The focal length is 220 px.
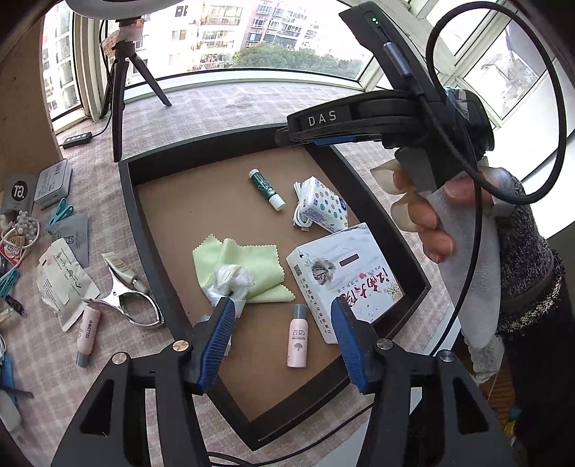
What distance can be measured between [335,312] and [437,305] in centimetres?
38.2

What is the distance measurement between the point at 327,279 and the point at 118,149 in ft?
1.103

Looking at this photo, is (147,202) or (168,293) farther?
(147,202)

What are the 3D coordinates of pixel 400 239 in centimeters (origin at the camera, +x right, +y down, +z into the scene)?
(16.9, -0.4, 29.1)

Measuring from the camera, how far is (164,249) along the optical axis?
22.4 centimetres

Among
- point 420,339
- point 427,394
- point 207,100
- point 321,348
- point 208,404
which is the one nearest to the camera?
point 427,394

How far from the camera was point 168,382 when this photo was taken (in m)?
0.051

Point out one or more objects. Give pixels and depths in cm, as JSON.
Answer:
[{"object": "black tray", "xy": [126, 187], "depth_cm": 18.9}]

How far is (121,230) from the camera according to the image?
0.212 metres

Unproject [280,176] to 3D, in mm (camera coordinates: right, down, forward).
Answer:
(-5, -98, 321)

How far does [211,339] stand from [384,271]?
0.245 m

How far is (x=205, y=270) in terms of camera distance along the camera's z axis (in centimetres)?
22.1

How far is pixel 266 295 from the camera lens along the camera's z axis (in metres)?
0.234

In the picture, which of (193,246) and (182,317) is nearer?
(182,317)

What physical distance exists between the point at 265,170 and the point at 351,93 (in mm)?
573

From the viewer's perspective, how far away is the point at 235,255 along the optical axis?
23.1cm

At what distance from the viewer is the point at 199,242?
0.796 feet

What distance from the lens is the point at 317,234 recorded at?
0.295 metres
